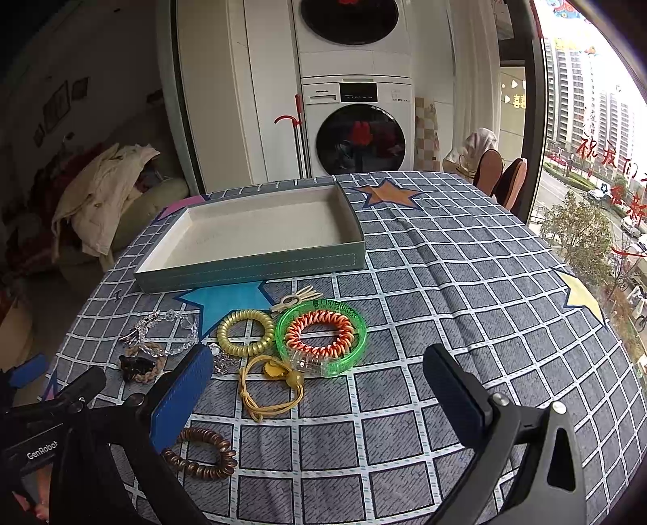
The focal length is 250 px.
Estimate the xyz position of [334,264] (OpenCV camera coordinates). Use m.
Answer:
(0.019, -0.012, 0.272)

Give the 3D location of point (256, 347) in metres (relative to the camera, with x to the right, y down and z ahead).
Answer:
(-0.051, 0.061, 0.201)

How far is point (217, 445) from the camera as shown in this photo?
0.13 meters

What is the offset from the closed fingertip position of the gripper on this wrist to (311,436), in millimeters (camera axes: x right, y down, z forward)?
(-5, 73, 16)

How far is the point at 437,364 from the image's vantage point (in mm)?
87

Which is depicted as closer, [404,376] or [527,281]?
[404,376]

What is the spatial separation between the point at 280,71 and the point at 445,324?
142.4cm

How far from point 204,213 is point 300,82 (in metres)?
1.08

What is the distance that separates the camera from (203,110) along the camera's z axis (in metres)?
0.87

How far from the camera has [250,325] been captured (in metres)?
0.23

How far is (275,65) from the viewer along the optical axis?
966 millimetres

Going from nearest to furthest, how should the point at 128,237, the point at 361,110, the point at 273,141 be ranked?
the point at 128,237
the point at 361,110
the point at 273,141

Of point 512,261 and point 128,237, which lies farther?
point 128,237

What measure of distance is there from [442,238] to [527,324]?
0.17 m

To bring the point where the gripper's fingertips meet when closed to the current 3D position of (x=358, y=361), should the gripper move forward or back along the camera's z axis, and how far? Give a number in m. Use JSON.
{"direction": "forward", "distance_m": 0.060}

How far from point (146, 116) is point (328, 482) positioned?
1875 millimetres

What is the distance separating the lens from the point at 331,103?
1.08 m

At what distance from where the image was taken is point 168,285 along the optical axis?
274 mm

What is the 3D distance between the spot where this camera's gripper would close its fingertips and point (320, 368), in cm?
5.7

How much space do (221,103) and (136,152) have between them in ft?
1.80

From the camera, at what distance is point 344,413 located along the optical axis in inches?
6.09

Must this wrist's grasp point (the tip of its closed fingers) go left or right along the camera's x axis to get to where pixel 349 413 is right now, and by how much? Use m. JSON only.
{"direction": "right", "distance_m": 0.022}

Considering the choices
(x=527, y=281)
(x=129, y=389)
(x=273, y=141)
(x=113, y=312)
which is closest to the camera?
(x=129, y=389)

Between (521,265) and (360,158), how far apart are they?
1.21 m

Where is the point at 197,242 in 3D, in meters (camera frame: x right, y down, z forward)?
(-0.190, -0.054, 0.365)

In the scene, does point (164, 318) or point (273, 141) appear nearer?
point (164, 318)

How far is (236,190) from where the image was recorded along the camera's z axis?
544 mm
